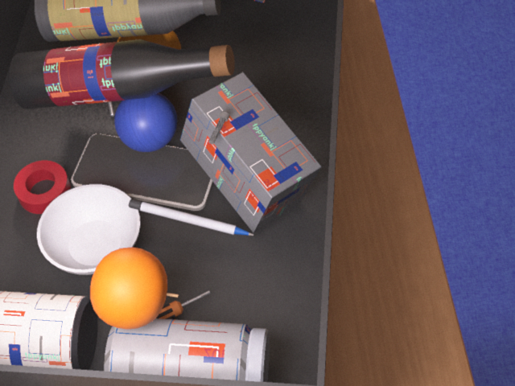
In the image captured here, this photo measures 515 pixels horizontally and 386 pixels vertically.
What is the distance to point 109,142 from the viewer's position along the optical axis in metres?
0.968

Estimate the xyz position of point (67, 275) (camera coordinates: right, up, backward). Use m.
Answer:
(-0.192, -0.084, -0.887)

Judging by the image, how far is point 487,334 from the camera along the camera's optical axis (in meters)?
1.580

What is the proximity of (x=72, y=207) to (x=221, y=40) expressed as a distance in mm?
288

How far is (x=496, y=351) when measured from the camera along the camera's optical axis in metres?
1.561

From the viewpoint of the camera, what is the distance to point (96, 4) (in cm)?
91.5

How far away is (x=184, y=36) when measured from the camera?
106.4 cm

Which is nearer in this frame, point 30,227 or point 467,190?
point 30,227

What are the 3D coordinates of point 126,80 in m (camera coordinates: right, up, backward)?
(-0.131, 0.112, -0.876)

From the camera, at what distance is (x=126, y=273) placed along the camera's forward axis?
0.733m

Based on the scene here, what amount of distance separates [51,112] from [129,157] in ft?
0.400

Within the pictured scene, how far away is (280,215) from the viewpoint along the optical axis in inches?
35.99

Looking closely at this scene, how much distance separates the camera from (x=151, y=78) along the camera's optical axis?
0.876m

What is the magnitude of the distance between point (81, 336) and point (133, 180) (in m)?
0.210

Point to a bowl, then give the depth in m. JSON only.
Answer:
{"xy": [87, 227], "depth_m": 0.913}

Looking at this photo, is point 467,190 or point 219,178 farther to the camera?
point 467,190

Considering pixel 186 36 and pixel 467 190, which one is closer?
pixel 186 36

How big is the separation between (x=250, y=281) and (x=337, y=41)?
25.0cm
